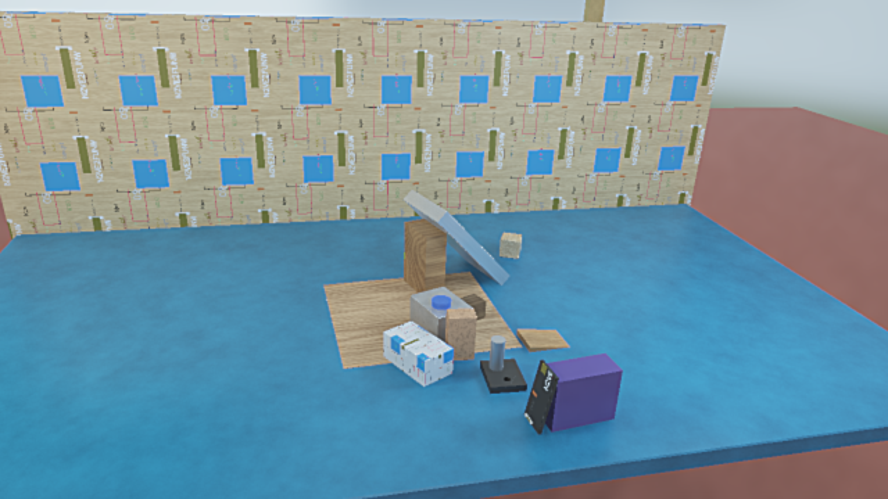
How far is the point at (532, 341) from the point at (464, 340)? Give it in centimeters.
12.5
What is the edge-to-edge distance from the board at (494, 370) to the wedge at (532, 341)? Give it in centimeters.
4.5
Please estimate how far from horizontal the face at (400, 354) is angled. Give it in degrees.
89
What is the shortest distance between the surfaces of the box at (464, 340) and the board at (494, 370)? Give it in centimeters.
2.0
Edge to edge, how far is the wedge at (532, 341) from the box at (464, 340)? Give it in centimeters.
8.9
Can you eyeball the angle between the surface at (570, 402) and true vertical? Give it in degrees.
0
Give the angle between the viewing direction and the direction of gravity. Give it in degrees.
66
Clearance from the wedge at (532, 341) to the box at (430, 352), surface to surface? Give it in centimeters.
14.0
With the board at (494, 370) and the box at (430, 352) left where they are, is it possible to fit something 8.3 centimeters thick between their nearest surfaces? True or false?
false
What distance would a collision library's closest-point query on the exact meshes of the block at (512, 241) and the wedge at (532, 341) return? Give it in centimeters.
28.2
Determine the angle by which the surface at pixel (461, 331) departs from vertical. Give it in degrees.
0
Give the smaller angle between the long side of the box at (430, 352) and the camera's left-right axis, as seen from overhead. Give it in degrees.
49
